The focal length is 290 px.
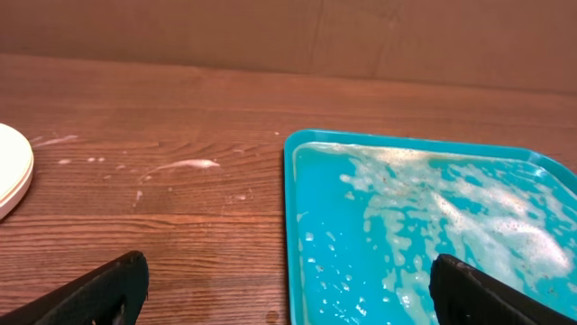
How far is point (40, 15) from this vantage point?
506 millimetres

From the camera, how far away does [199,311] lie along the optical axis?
0.225 metres

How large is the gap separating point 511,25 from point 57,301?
80.7cm

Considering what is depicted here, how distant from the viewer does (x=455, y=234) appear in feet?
1.027

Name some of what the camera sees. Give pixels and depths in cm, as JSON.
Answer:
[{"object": "tray", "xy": [293, 181], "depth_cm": 34.5}]

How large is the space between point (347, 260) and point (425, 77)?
1.778 ft

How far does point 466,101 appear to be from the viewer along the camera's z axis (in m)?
0.608

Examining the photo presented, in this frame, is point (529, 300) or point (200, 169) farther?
point (200, 169)

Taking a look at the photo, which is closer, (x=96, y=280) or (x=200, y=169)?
(x=96, y=280)

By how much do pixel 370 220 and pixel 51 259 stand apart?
0.970ft

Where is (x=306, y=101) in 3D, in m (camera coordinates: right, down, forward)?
(0.031, -0.110, 0.520)

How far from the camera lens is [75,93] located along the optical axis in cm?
44.6

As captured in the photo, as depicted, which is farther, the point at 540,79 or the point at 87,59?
the point at 540,79

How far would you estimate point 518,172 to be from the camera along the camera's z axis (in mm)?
420

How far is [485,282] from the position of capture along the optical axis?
0.073m

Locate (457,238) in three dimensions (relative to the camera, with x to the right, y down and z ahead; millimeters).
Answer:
(179, 80, 309)

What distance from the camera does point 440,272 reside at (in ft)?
0.297

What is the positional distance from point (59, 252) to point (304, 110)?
0.369 meters
